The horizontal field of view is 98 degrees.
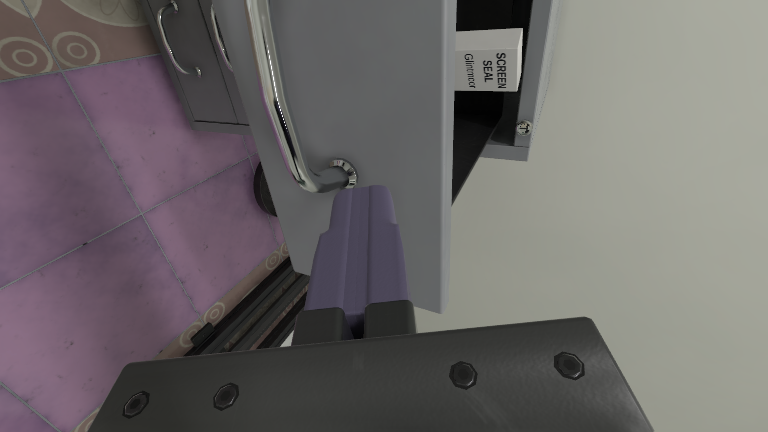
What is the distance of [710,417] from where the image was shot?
1.106m

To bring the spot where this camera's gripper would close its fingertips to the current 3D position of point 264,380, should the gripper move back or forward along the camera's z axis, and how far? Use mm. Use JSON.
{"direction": "back", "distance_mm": 68}

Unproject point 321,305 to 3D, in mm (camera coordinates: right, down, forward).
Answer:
(-15, 22, 82)

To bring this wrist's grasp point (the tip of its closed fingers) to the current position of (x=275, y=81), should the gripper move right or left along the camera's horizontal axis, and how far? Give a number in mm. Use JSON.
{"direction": "left", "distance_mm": 39}

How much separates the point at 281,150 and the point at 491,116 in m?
0.464

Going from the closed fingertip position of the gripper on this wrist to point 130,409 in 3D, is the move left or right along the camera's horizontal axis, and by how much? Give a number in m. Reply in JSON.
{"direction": "left", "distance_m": 0.042}

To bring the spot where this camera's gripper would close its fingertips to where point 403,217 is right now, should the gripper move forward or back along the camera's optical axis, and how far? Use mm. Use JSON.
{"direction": "forward", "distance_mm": 70}

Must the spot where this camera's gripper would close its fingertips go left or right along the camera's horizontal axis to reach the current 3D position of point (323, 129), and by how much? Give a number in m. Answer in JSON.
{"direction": "left", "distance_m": 0.029}

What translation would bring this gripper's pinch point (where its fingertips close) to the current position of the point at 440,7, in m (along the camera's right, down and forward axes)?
(0.028, -0.088, 0.004)

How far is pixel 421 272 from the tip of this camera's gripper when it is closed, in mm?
99

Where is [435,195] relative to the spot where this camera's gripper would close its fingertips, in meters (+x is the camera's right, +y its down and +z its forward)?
(0.033, -0.015, 0.052)

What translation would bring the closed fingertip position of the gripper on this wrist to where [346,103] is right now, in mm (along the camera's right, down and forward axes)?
(-14, -63, 46)

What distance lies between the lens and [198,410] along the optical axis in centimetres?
6.0

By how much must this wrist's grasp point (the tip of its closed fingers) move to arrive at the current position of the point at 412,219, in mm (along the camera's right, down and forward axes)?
(22, -2, 68)

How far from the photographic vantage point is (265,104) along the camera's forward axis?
14.1cm

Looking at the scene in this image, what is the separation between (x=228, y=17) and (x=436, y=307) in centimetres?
21.4

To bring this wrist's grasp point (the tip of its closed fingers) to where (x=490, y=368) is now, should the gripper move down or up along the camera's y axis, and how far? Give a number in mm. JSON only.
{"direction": "down", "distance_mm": 23}

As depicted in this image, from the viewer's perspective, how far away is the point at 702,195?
795mm

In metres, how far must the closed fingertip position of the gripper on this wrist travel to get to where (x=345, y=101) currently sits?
0.080

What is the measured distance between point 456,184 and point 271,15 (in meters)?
0.263
